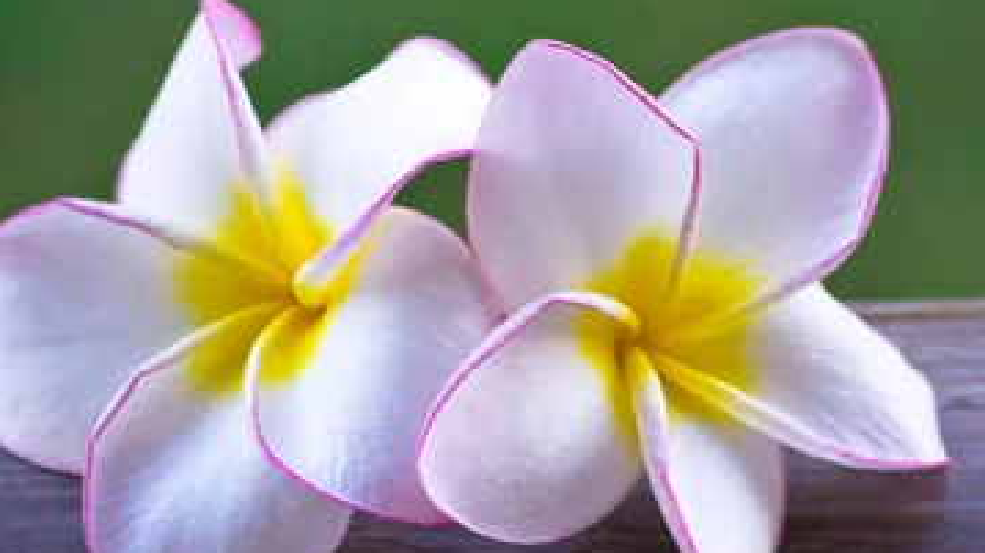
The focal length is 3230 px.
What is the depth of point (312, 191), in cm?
43.4
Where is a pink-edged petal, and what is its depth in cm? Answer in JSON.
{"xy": [196, 504], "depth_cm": 41.2}
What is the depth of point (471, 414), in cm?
40.2
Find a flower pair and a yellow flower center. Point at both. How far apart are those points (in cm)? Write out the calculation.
Flower pair: at (438, 337), depth ≈ 41.4 cm
Yellow flower center: at (254, 287), depth ≈ 43.7 cm
Offset in the image plane ≈ 2.5 cm
Depth offset = 43.7 - 41.4 = 2.3 cm
Distance = sqrt(offset in the image plane^2 + depth offset^2) = sqrt(2.5^2 + 2.3^2) = 3.4 cm
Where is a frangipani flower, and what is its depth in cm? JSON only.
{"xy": [232, 328], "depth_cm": 42.9}
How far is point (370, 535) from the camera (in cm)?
42.0
